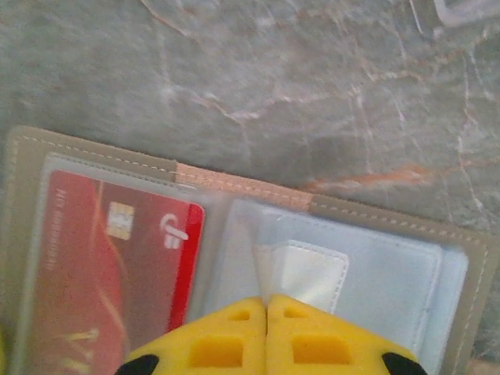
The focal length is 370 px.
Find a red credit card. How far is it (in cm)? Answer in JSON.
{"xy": [118, 253], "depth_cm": 12.0}
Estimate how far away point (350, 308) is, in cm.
11.7
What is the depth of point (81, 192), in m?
0.122
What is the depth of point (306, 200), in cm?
12.0
